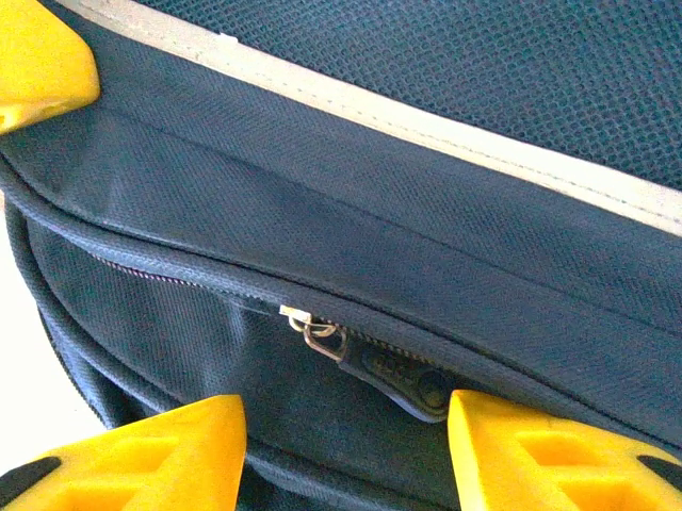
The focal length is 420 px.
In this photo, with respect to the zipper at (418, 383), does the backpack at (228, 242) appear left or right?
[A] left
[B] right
[A]
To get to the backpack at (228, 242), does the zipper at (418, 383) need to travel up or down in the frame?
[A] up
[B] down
[A]
